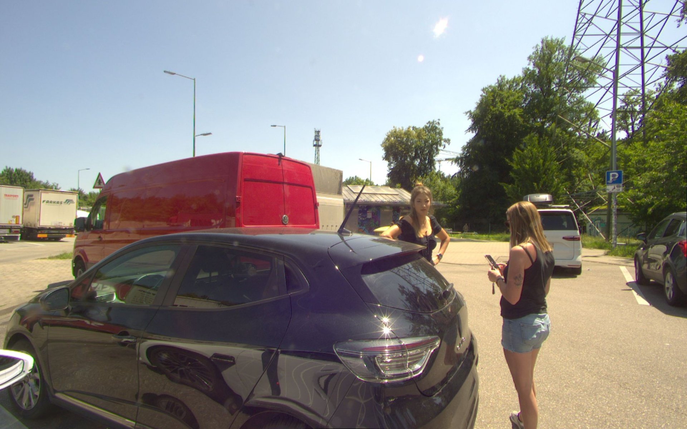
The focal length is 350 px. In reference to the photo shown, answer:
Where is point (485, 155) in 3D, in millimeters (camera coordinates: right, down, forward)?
(19890, -8827, 49241)

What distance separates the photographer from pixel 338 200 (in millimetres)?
9378

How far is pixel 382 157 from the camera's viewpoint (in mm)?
69159

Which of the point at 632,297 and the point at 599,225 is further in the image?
the point at 599,225

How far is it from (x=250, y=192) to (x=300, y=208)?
3.30 feet

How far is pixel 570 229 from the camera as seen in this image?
31.6 ft

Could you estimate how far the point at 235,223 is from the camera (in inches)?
191

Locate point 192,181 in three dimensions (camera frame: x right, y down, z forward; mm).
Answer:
(-2386, -602, 5525)

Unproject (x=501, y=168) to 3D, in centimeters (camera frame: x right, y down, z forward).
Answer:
(2316, -750, 5175)

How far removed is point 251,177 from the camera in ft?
16.7

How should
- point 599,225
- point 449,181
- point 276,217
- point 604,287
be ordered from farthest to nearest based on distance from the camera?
1. point 449,181
2. point 599,225
3. point 604,287
4. point 276,217

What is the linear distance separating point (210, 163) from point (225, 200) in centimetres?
70

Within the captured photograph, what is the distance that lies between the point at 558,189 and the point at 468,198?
73.0ft

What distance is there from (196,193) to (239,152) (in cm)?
102

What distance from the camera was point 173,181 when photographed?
5860mm

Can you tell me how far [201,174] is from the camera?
5.39m

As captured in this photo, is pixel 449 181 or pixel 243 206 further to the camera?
pixel 449 181

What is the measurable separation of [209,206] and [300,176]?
1.52 m

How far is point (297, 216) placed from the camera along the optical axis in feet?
19.0

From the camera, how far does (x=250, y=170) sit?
5.08m

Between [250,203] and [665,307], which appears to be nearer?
[250,203]

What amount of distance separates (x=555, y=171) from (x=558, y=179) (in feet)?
6.56

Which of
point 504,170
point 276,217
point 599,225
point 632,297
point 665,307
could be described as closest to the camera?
point 276,217
